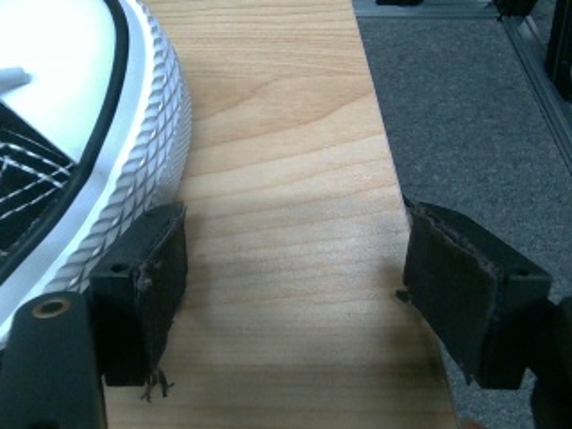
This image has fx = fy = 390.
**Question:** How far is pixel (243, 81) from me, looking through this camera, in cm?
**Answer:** 14.5 centimeters

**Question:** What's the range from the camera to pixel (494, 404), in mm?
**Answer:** 636 millimeters

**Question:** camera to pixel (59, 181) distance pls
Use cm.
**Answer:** 8.2 centimeters

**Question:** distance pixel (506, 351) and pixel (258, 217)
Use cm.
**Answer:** 7.0 centimeters

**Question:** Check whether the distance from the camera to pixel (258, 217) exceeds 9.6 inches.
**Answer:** no

